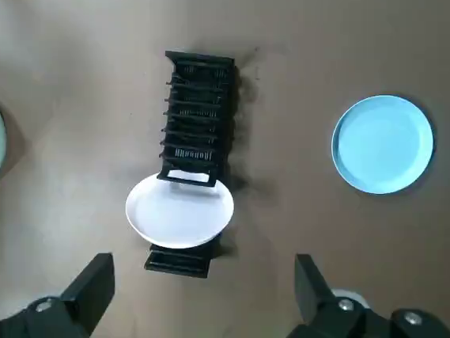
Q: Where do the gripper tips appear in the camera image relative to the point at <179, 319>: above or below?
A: Above
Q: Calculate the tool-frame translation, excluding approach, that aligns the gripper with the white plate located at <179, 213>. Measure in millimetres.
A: 71 mm left; 103 mm down
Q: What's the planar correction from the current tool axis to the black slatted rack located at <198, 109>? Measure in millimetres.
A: 38 mm left; 80 mm up
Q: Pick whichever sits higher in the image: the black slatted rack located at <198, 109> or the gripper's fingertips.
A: The black slatted rack located at <198, 109>
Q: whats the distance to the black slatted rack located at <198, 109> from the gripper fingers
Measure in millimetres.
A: 432 mm
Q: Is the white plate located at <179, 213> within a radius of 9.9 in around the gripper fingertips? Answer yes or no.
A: No
